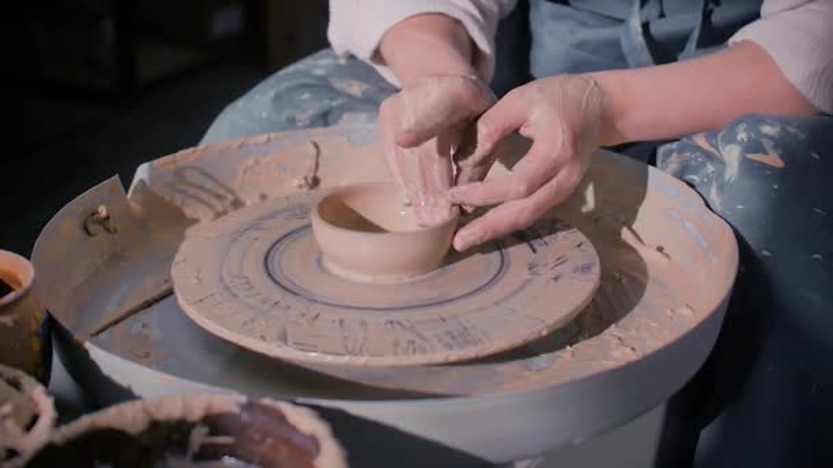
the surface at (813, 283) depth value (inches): 34.5
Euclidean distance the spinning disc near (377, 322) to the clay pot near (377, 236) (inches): 2.5
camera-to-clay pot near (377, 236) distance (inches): 34.9
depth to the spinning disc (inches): 33.8
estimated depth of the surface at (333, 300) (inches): 34.8
